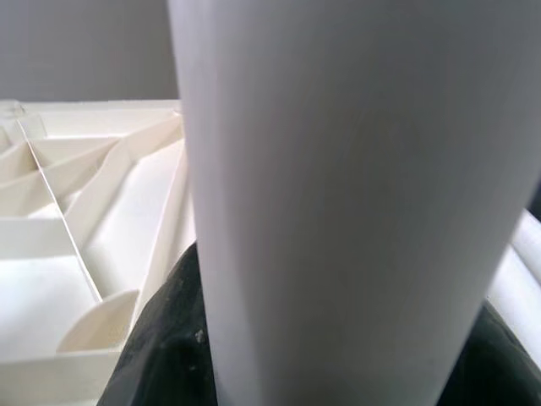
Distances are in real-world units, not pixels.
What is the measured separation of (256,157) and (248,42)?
0.046ft

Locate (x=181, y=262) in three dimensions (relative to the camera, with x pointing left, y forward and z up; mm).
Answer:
(18, 70, -13)

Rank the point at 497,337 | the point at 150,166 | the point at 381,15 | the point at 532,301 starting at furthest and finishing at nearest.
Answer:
the point at 150,166 > the point at 532,301 > the point at 497,337 > the point at 381,15

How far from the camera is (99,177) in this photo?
315 mm

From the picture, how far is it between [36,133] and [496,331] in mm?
490

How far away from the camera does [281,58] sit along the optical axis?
0.041m

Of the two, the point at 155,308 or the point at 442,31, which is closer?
the point at 442,31

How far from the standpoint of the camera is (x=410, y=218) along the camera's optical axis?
48mm

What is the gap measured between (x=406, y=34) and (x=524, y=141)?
0.022 m

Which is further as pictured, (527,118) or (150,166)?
(150,166)

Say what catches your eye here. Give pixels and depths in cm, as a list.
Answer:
- leg (354, 194): 4.6 cm

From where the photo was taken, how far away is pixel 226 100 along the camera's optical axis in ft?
0.148

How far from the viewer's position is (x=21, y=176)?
310 millimetres

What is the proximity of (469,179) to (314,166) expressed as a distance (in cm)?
2.1

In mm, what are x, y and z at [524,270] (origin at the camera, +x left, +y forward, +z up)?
(-135, 180, -39)

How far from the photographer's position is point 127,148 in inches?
15.09

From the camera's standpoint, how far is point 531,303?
0.161 m

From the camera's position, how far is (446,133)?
0.141ft
